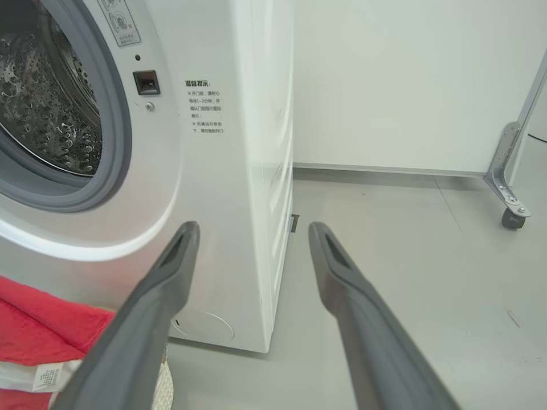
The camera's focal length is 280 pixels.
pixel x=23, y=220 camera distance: 37.3 cm
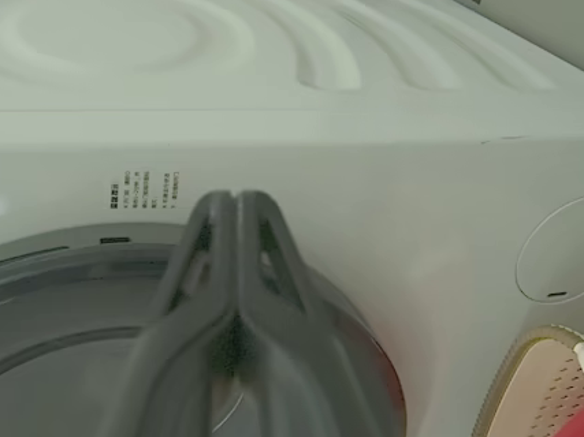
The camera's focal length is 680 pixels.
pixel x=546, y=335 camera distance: 49.7 cm
